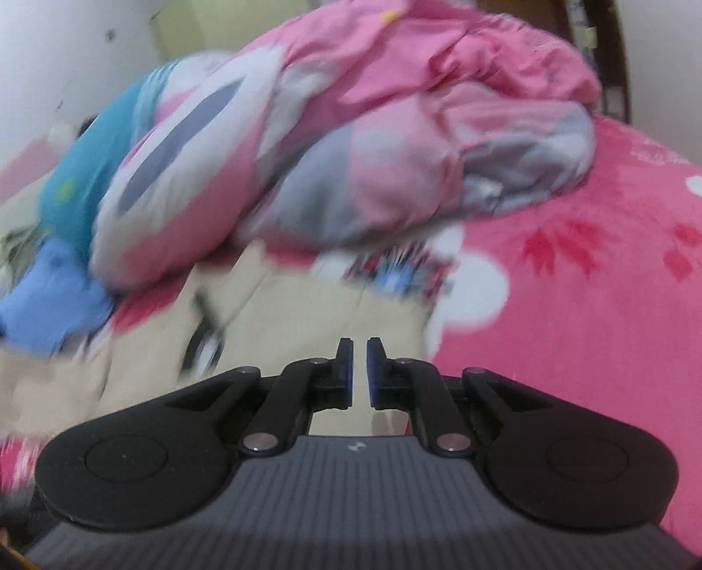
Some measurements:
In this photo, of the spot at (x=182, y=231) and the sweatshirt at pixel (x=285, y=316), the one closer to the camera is the sweatshirt at pixel (x=285, y=316).
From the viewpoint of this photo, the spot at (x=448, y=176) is 0.308 m away.
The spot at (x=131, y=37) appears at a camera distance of 1.359 m.
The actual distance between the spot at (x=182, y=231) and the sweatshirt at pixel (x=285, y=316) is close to 0.214 m.
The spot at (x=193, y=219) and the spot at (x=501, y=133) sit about 0.390 m from each other.
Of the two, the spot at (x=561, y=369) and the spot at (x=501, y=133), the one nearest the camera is the spot at (x=561, y=369).
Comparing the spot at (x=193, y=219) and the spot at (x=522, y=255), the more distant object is the spot at (x=193, y=219).
